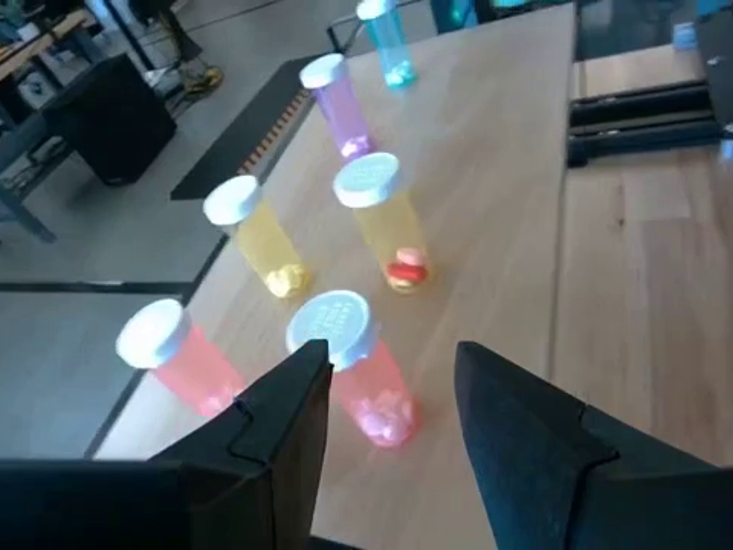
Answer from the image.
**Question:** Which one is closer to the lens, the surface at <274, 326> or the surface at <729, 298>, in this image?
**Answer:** surface at <274, 326>

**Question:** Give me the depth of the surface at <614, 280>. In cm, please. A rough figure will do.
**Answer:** 37

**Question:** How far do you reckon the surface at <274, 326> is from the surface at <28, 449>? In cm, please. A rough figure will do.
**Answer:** 201

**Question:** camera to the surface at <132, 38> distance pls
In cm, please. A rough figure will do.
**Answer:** 381

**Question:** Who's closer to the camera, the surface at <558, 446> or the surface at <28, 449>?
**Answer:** surface at <558, 446>

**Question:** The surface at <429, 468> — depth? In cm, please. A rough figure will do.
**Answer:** 17

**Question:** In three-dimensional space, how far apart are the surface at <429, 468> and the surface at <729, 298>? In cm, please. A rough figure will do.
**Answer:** 27

